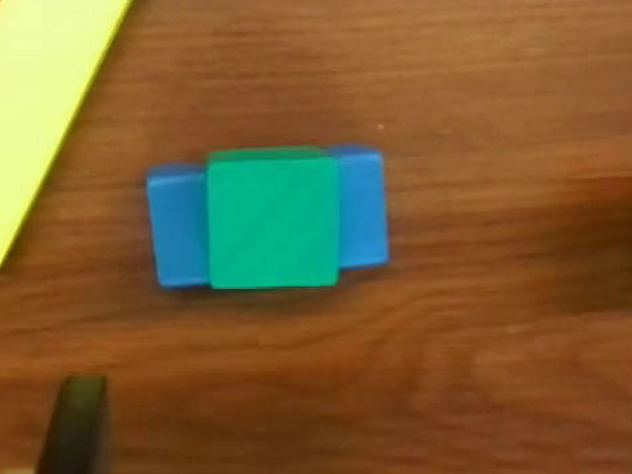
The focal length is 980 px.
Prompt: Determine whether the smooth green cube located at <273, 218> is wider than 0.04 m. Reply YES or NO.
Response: NO

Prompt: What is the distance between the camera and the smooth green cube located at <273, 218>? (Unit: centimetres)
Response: approx. 22.4 cm

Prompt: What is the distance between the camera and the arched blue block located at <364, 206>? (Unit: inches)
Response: approx. 9.8 in

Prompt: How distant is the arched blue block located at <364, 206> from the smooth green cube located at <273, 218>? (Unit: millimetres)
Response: approx. 35 mm

